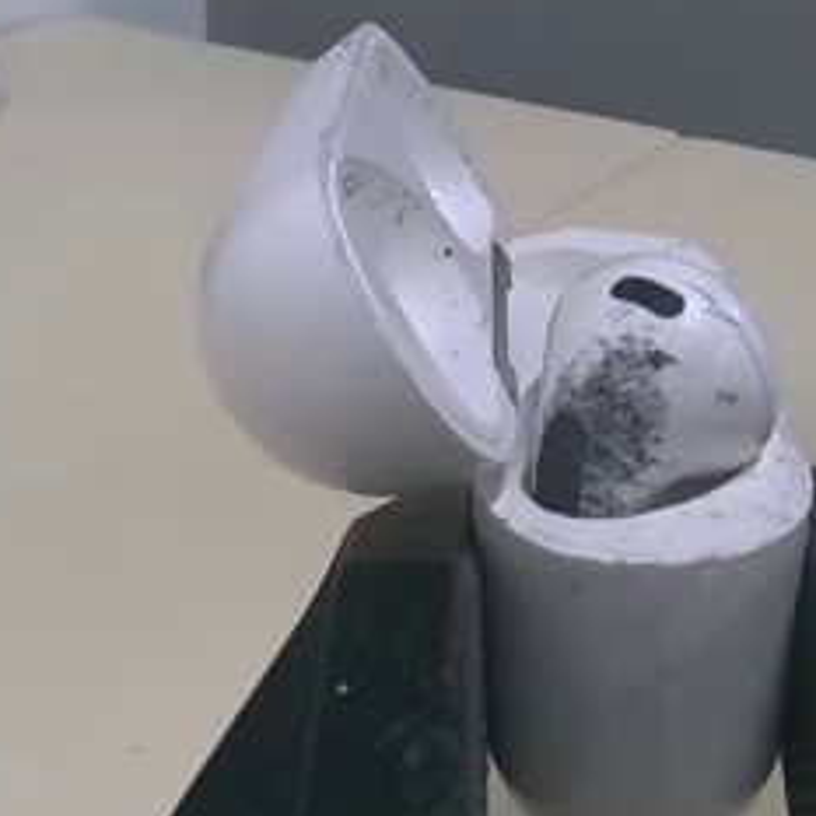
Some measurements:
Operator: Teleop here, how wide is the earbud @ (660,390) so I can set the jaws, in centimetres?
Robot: 1.4 centimeters
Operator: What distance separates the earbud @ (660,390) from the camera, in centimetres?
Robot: 8.0 centimeters
